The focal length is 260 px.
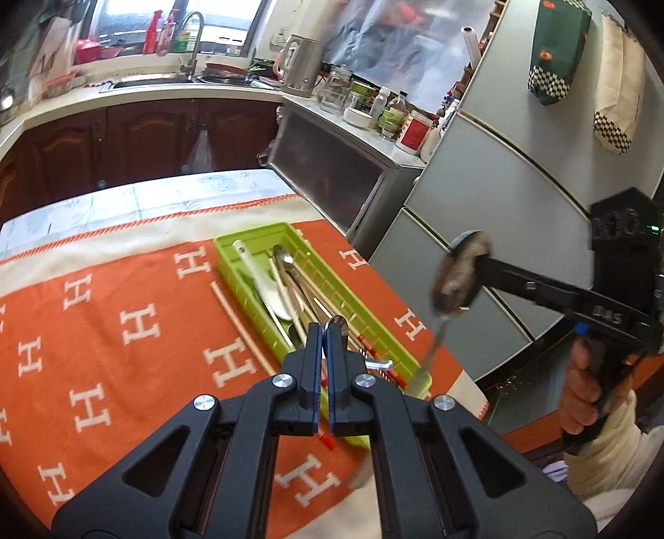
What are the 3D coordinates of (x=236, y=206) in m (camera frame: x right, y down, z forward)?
(-0.158, -0.097, 0.428)

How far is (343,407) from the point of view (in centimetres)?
7.1

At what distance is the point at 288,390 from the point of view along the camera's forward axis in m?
0.07

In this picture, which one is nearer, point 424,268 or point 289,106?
point 424,268

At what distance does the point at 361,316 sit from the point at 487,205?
0.47m

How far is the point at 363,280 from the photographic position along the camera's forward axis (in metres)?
0.41

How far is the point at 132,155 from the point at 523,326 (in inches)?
53.67

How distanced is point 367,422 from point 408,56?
4.071ft

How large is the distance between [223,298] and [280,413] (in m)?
0.25

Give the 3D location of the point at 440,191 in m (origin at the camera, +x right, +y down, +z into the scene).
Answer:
(0.307, -0.185, 0.620)

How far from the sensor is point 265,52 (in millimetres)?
1118

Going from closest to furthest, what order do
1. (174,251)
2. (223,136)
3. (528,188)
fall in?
1. (174,251)
2. (528,188)
3. (223,136)

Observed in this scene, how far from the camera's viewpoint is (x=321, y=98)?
2.964 ft

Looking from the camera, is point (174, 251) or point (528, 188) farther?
point (528, 188)

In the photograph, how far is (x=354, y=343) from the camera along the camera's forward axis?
0.31 meters

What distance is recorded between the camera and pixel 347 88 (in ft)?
3.01

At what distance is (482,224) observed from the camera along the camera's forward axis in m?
0.55

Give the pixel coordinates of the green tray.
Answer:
(249,244)
